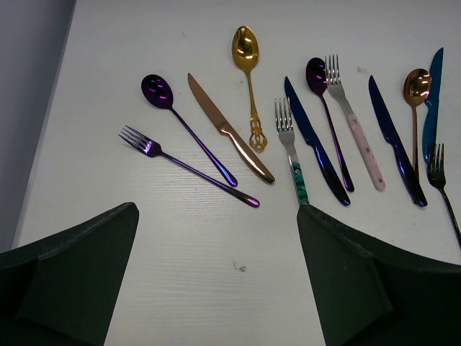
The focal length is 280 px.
### Were the dark blue knife at 307,132 exchanged with an item placed at the very middle of the picture, in which direction, left or right, would the dark blue knife at 307,132 be carried? Format: JSON
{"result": "left"}

### Which word wrongly describes where the dark blue knife at 307,132 is relative to the copper knife at 215,115, right or left? Format: JSON
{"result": "left"}

### If someone pokes the left side of the purple spoon at 155,89 from the camera's perspective, does it slide farther or closer with respect to the gold spoon at 245,50? Format: JSON
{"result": "closer"}

### If x were measured leftward from the right edge, which of the purple spoon at 155,89 and the image centre would have the higher x, the object or the centre? Format: JSON
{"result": "the object"}

